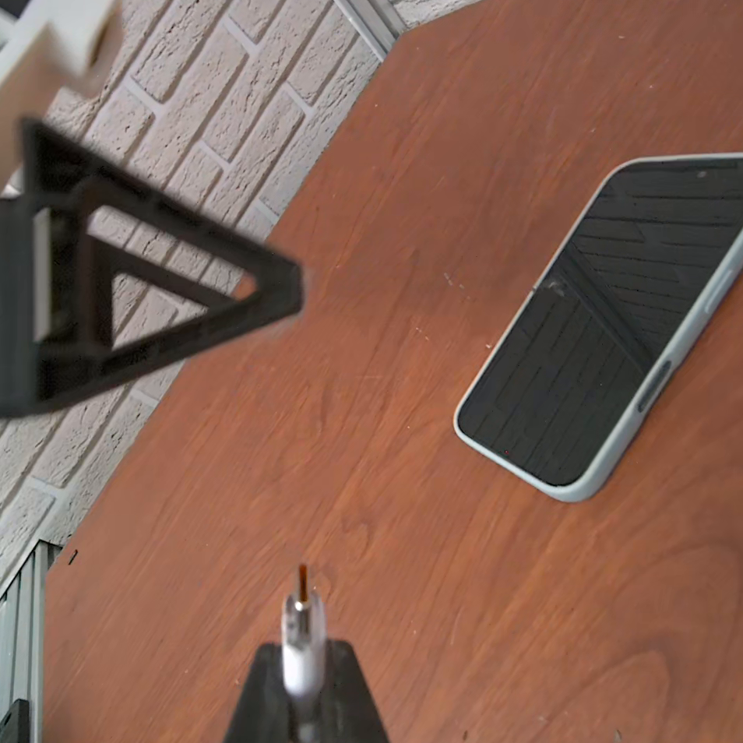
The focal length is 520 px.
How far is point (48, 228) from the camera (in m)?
0.134
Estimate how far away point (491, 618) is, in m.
0.206
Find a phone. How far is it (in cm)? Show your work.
Pixel: (669, 230)
Opposite edges: (512, 471), (717, 154)
Size in the image = √((717 − 512)² + (471 − 154)²) = 378 px
Physical size ≈ 15.3 cm
Distance = focal length × physical size ÷ size in the image = 520 × 15.3 ÷ 378 = 21.0 cm
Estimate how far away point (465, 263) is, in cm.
32.7
